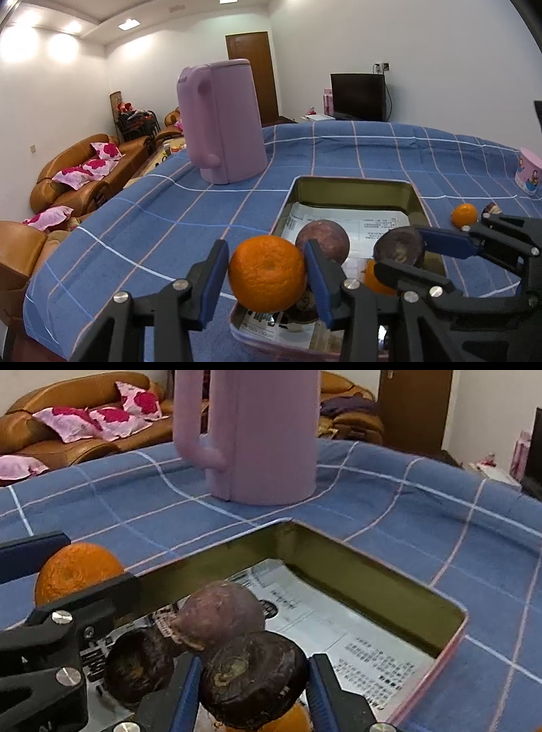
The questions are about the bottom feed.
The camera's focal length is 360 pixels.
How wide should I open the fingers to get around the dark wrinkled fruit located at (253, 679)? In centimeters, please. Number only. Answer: 3.7
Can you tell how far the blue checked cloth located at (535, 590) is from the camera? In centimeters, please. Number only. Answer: 25.6
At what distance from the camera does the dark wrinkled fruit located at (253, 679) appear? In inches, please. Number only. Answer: 4.3
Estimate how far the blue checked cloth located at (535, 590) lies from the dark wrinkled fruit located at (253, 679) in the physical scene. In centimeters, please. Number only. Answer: 30.9
